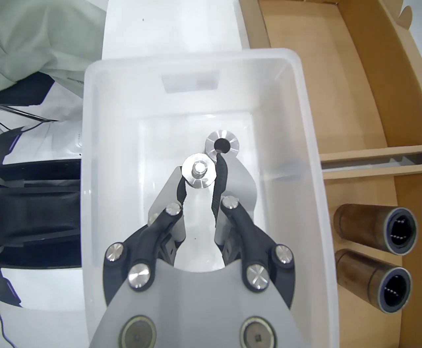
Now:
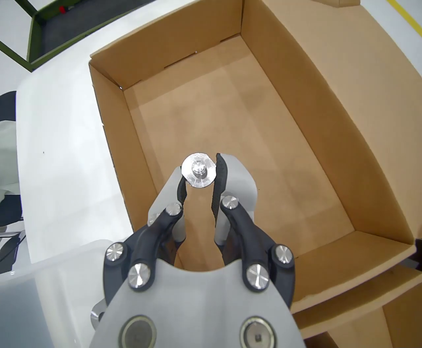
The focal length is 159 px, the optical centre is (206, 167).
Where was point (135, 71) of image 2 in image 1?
out of view
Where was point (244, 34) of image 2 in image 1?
[341, 4]
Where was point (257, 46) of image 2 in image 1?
[351, 15]
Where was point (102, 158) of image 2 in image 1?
[208, 42]
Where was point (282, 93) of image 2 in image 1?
[361, 50]
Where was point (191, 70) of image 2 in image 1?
[299, 9]
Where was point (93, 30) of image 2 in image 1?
out of view
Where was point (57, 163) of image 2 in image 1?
[158, 32]
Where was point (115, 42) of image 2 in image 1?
out of view
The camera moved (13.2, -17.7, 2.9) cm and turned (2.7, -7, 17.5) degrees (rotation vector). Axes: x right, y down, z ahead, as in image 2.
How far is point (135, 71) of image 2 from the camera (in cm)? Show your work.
Same point in image 1: out of view, so can't triangulate
Estimated depth: about 22.3 cm
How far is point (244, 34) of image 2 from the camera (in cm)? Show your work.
Same point in image 1: (341, 4)
Lens distortion: too large to triangulate
Estimated depth: about 21.9 cm
